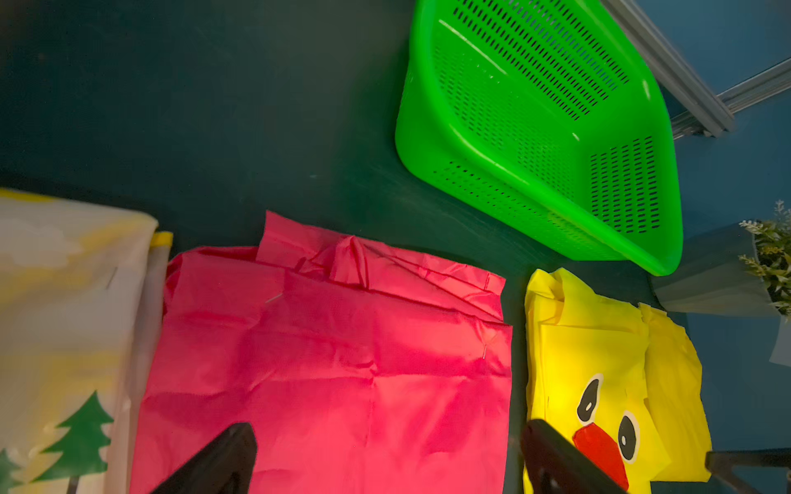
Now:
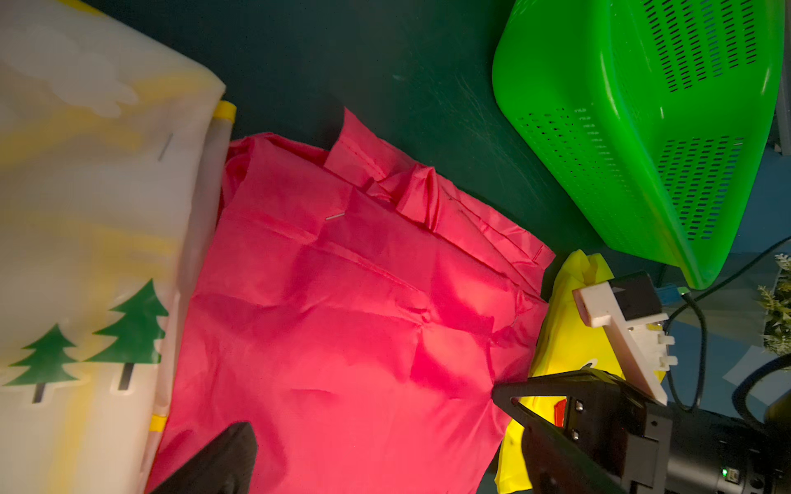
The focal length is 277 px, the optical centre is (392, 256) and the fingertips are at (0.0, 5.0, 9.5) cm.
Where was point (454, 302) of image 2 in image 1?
[404, 348]
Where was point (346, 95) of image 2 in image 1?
[270, 200]
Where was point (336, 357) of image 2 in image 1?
[287, 430]
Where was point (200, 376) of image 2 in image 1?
[155, 478]
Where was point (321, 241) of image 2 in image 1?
[262, 323]
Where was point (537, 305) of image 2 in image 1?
[501, 330]
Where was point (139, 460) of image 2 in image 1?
out of view
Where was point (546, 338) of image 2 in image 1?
[533, 362]
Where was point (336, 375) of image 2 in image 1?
[290, 450]
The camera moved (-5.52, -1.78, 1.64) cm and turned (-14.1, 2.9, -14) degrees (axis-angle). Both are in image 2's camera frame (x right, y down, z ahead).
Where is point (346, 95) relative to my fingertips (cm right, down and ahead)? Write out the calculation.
Same point in image 1: (270, 200)
Lens distortion: small
Corrected for the turn = (270, 200) rotated by (14.1, -2.9, 14) degrees = (268, 87)
Disparity in x = 268 - 346 = -78 px
Pixels from centre = 268 - 392 = -124 px
Depth = (focal length * move right - pixels from centre * move ahead) / disparity = (277 * (-5.52) - (-124) * 1.64) / (-78) = (-1529.04 - (-203.36)) / (-78) = -1325.68 / (-78) = 17.0 cm
Right of the camera ≈ -2.8 cm
Down from the camera ≈ -9.2 cm
Offset = (right, down, depth) - fingertips = (-2.8, -9.2, 17.0) - (0.0, 5.0, 9.5) = (-2.8, -14.2, 7.5) cm
Is that point where the fingertips would close? no
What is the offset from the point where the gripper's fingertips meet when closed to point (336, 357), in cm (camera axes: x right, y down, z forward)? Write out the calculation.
Same point in image 1: (287, 430)
Lens distortion: small
Corrected for the turn = (287, 430) rotated by (14.1, -2.9, 14) degrees = (254, 321)
Disparity in x = 254 - 336 = -82 px
Pixels from centre = 254 - 392 = -138 px
Depth = (focal length * move right - pixels from centre * move ahead) / disparity = (277 * (-5.52) - (-138) * 1.64) / (-82) = (-1529.04 - (-226.32)) / (-82) = -1302.72 / (-82) = 15.9 cm
Right of the camera ≈ -3.2 cm
Down from the camera ≈ 5.4 cm
Offset = (right, down, depth) - fingertips = (-3.2, 5.4, 15.9) - (0.0, 5.0, 9.5) = (-3.2, 0.4, 6.4) cm
Is that point where the fingertips would close? no
